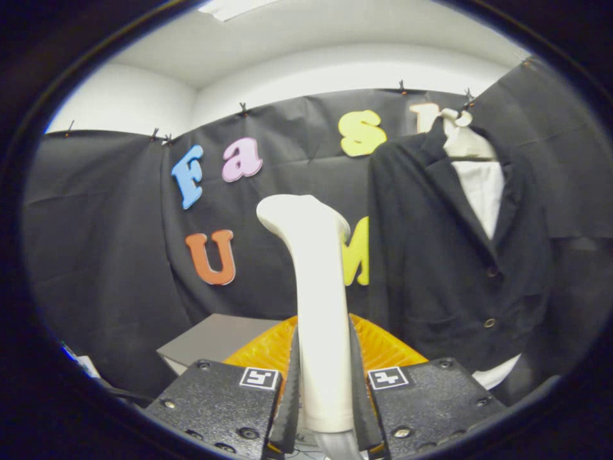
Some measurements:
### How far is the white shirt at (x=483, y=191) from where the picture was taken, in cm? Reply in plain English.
The z-distance from the camera to the white shirt at (x=483, y=191) is 26.2 cm.

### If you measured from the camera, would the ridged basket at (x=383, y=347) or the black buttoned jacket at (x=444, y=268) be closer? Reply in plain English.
Weighing the ridged basket at (x=383, y=347) against the black buttoned jacket at (x=444, y=268) for camera distance, the nearer is the ridged basket.

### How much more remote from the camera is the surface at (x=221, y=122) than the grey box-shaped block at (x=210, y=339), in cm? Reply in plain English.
The offset in depth of the surface at (x=221, y=122) relative to the grey box-shaped block at (x=210, y=339) is 41.3 cm.

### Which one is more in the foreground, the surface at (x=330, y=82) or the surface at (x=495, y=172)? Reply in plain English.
Comparing the surface at (x=330, y=82) and the surface at (x=495, y=172), the smaller distance from the camera belongs to the surface at (x=495, y=172).

